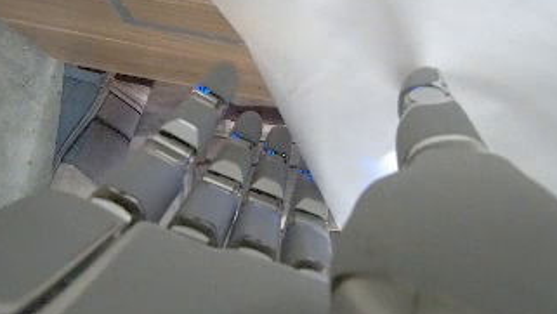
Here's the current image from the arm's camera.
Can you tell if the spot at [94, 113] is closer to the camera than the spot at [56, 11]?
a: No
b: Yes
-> a
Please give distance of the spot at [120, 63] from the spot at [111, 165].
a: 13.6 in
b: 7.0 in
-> b
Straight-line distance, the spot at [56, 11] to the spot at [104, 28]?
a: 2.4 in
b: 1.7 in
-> a
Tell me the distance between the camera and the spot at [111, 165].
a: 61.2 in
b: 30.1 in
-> b
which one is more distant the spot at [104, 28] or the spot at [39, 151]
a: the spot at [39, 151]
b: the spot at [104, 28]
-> a
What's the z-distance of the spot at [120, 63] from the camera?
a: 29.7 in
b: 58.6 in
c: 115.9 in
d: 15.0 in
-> a
